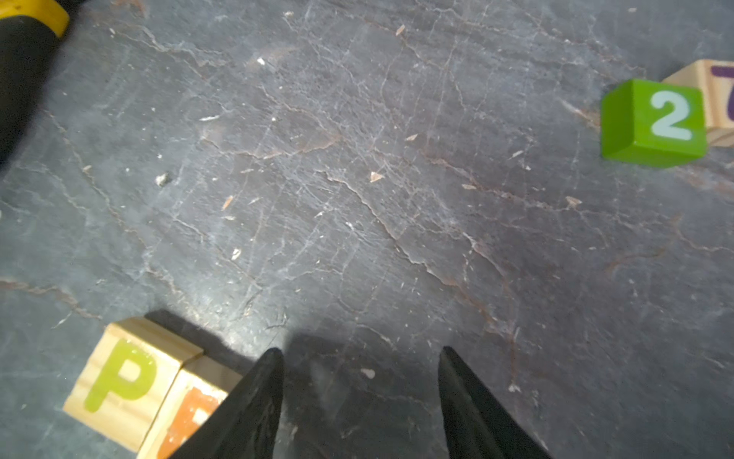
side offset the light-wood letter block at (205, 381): Left 5.6 cm.
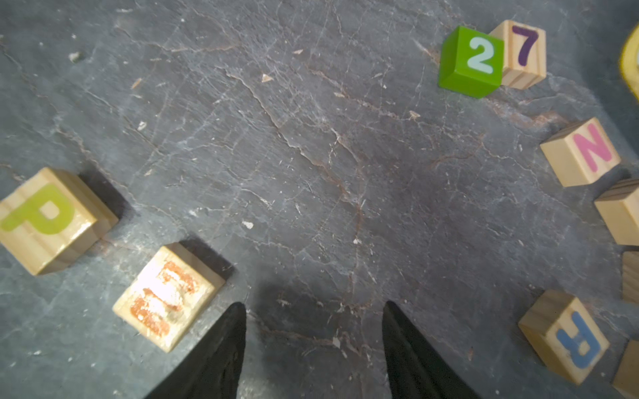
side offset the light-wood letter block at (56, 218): Left 10.6 cm.
